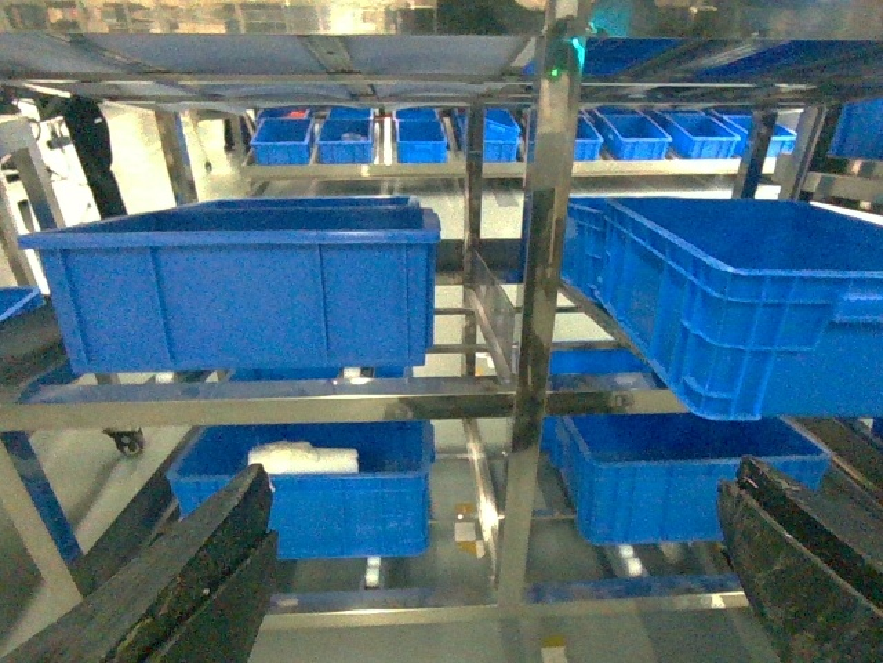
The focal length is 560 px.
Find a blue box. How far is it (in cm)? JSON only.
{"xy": [373, 511], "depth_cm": 92.0}
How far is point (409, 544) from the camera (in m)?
0.953
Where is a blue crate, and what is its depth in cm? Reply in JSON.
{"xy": [195, 286], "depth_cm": 64.8}
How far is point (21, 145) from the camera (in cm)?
108.6
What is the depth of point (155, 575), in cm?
7.3
